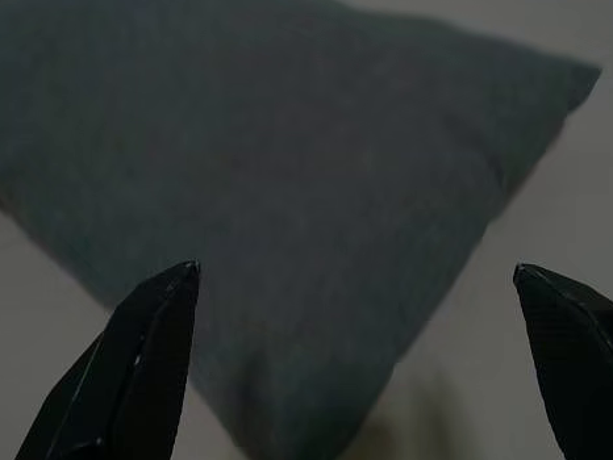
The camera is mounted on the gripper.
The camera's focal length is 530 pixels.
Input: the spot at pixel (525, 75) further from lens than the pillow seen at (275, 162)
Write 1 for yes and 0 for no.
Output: 1
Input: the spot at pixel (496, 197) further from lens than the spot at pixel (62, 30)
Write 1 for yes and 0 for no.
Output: 0
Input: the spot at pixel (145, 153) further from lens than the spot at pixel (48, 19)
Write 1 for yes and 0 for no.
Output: 0
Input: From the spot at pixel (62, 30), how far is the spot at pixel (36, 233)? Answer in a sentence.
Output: The vector from the spot at pixel (62, 30) to the spot at pixel (36, 233) has a length of 12.6 cm.
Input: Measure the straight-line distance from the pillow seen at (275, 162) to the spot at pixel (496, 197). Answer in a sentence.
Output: The pillow seen at (275, 162) and the spot at pixel (496, 197) sit about 11.2 cm from each other.
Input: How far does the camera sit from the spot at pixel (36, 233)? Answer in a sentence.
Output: The distance from the camera to the spot at pixel (36, 233) comes out to 26.9 cm.
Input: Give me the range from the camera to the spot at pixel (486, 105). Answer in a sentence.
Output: The camera depth at the spot at pixel (486, 105) is 26.3 cm.
